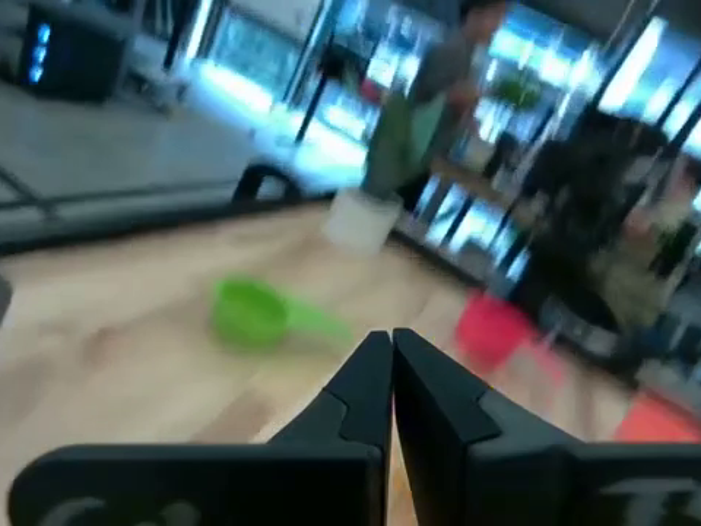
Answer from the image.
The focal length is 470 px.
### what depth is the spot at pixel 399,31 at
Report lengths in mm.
3663 millimeters

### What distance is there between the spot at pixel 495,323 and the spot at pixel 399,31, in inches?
141.3 inches

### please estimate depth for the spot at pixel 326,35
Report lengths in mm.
3835 millimeters

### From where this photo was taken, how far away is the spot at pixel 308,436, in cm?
6.0 centimeters

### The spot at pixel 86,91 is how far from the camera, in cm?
301.4 centimeters

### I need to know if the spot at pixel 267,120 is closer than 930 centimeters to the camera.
yep

